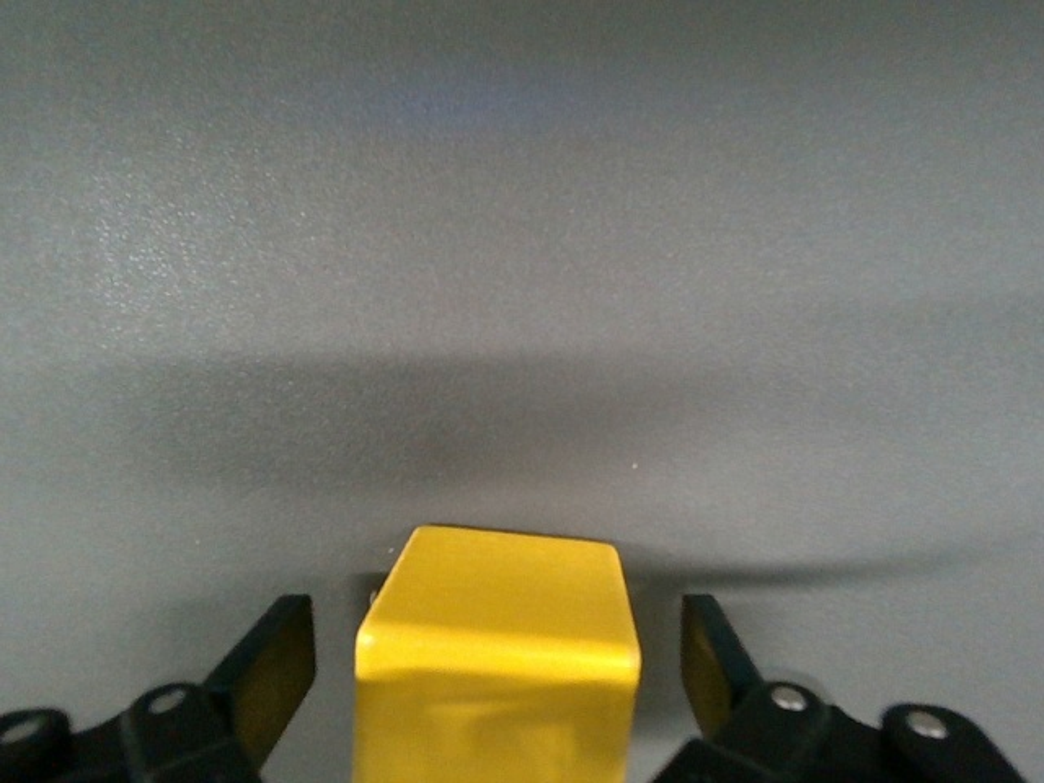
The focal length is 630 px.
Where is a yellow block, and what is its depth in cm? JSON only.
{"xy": [498, 659], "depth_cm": 10.8}
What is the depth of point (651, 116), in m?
0.137
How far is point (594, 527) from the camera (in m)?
0.152
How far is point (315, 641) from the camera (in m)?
0.159
